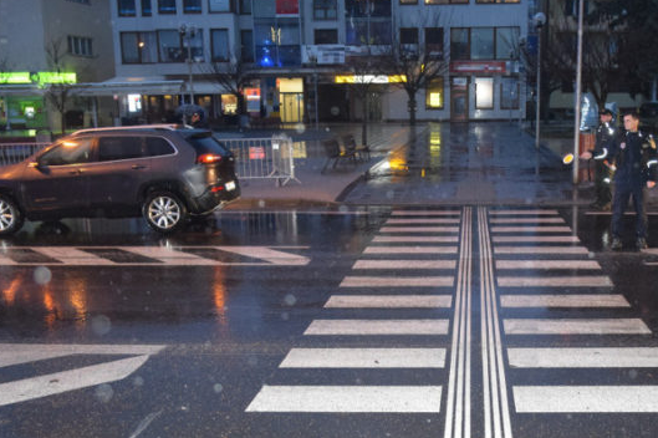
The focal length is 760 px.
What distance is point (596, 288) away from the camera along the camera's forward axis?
30.2ft

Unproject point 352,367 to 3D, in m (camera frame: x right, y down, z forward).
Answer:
(0.21, 1.32, 6.73)

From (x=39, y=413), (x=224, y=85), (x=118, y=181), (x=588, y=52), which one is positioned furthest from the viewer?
(x=224, y=85)

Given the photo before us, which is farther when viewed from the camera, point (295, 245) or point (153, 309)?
point (295, 245)

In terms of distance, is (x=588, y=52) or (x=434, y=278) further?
(x=588, y=52)

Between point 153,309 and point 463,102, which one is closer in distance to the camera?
point 153,309

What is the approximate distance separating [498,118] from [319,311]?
2057 inches

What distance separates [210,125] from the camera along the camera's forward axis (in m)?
55.9

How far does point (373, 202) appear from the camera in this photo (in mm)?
17429

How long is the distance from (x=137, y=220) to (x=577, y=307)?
400 inches

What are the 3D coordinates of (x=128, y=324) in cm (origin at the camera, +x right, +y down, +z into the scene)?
(-218, 115, 841)

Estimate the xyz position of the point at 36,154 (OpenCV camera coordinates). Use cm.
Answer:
(-536, -117, 1437)

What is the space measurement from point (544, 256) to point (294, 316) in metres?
4.52

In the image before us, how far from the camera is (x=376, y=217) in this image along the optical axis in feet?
51.1

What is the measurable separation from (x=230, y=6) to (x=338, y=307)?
5288 centimetres

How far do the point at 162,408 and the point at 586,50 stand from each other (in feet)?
104

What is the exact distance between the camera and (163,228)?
14001 millimetres

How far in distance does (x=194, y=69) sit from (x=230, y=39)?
3.52 metres

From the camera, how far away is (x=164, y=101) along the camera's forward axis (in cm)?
6005

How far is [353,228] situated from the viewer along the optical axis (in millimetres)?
14294

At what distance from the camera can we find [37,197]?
14204mm

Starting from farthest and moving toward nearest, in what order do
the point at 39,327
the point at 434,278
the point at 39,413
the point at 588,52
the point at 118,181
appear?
the point at 588,52 → the point at 118,181 → the point at 434,278 → the point at 39,327 → the point at 39,413

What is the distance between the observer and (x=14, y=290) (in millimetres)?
10169
